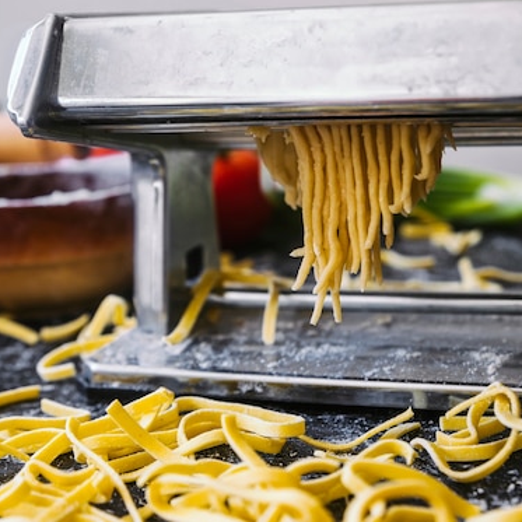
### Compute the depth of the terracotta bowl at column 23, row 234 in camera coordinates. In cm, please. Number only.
64

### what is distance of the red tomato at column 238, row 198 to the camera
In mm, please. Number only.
796

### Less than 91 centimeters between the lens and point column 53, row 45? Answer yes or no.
Yes

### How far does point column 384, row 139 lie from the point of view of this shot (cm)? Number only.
52

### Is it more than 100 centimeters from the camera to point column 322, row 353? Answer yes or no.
No

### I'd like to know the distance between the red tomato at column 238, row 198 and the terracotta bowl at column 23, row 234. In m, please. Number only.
0.19

